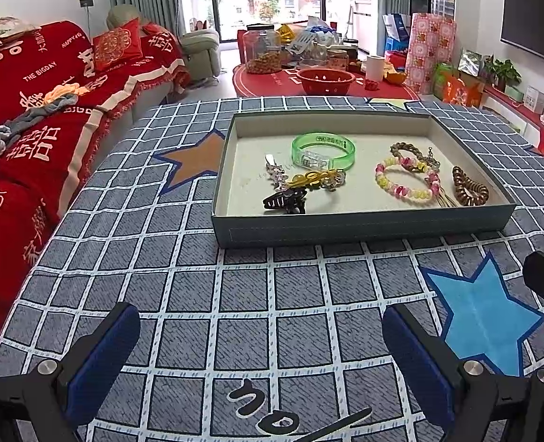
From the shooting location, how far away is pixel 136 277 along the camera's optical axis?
0.22 meters

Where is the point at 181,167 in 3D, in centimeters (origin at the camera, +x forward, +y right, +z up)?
(34.0, -10.9, 6.5)

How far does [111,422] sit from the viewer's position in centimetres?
13.1

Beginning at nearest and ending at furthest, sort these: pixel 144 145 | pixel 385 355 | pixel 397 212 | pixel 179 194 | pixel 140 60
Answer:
pixel 385 355
pixel 397 212
pixel 179 194
pixel 144 145
pixel 140 60

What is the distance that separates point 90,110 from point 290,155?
3.418ft

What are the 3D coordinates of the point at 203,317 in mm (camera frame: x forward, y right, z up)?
(191, -47, -67)

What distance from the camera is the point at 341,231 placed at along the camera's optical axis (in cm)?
22.7

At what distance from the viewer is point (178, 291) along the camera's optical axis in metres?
0.21

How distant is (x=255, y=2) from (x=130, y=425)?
4.96 meters

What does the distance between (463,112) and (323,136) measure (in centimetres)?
37.7

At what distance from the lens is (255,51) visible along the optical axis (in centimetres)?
127.7

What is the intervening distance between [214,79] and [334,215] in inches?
106.66

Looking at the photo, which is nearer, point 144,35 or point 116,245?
point 116,245

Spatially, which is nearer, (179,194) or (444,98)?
(179,194)

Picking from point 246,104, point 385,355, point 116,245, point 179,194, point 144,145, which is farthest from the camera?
point 246,104

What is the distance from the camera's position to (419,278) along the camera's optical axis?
0.677ft

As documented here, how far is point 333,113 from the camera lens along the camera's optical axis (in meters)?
0.37

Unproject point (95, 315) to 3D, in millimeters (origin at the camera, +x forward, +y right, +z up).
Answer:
(192, -137, -74)

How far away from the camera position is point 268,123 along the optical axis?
0.38 metres

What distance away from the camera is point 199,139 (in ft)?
1.30

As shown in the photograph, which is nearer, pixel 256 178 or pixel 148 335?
pixel 148 335

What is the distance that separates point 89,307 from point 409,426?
0.801 ft

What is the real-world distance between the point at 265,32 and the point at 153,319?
1.42 metres
